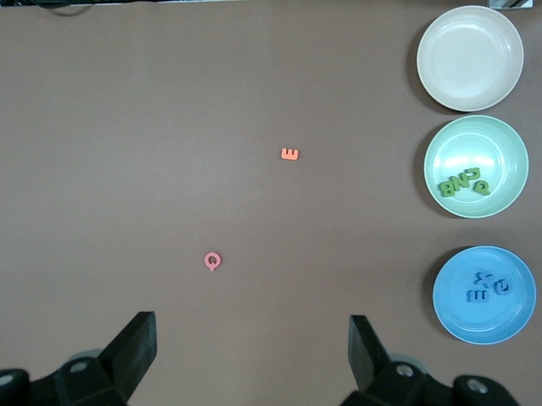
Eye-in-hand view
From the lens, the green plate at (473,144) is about 644 mm away.
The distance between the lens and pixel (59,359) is 705 mm.
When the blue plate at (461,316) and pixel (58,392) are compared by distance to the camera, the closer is pixel (58,392).
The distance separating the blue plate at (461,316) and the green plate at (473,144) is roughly 349 mm.
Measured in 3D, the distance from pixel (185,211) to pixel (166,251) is 93 mm.
